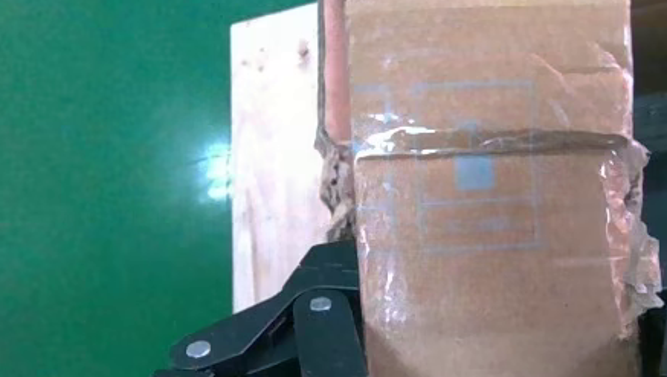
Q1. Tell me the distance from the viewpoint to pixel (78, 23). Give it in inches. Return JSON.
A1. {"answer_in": 25.8}

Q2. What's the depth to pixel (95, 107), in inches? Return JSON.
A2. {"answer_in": 24.7}

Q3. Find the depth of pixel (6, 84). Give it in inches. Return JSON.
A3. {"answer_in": 26.7}

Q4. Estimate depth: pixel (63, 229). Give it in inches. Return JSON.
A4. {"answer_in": 24.2}

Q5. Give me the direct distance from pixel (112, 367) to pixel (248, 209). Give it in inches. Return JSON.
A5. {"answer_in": 6.8}

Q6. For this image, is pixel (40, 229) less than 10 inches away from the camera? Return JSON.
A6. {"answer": false}

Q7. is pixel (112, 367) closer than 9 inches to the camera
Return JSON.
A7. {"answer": false}

